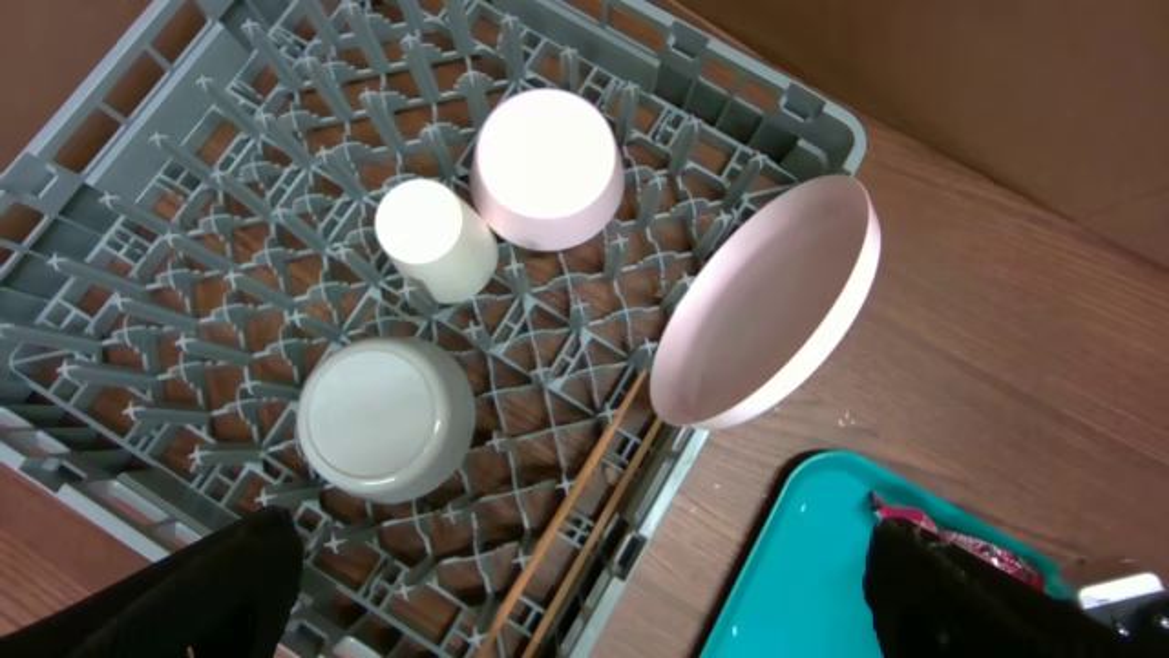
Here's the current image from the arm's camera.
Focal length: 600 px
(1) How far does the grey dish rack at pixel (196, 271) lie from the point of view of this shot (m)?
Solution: 0.481
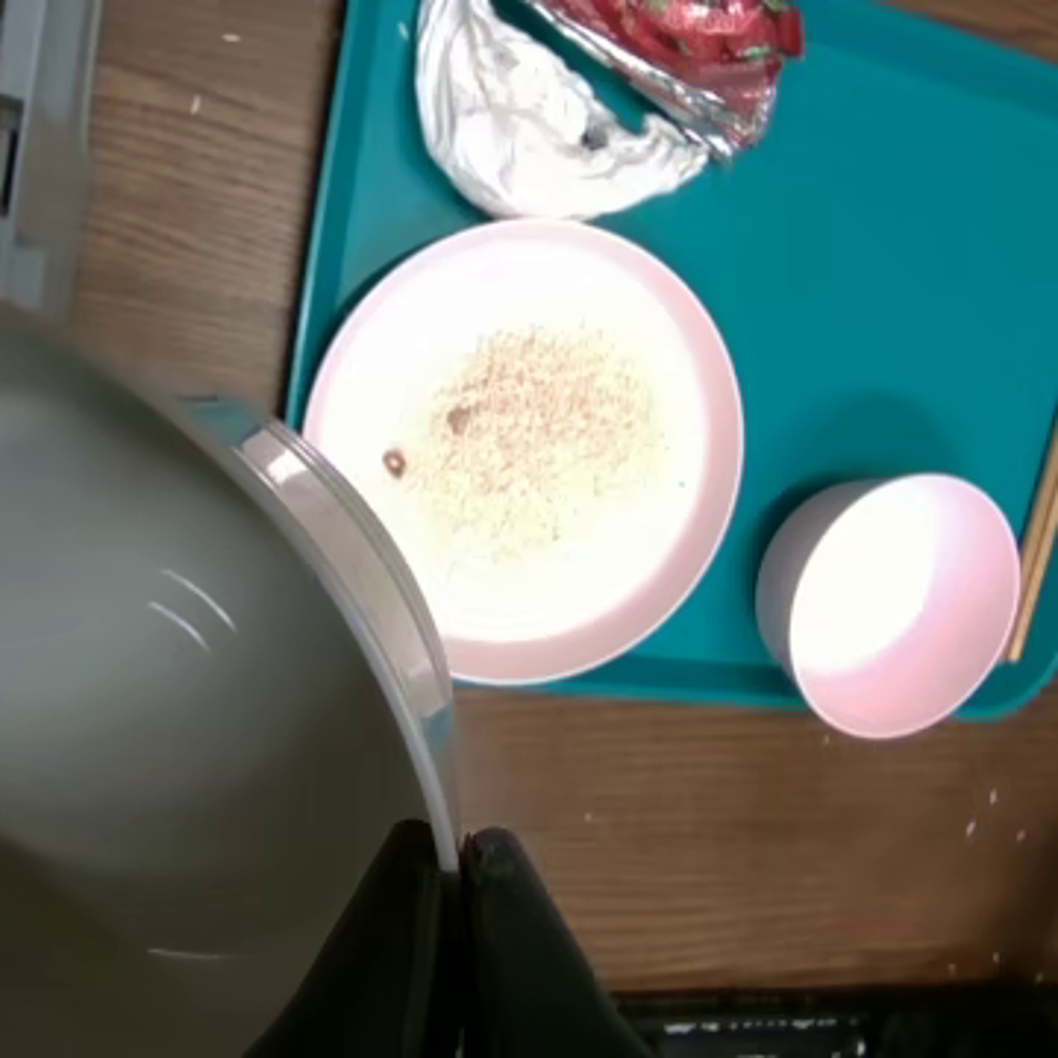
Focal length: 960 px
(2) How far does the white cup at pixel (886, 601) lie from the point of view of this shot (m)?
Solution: 0.462
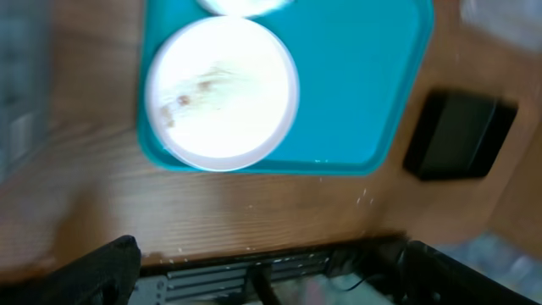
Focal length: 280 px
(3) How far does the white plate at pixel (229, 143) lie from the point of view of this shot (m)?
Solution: 0.368
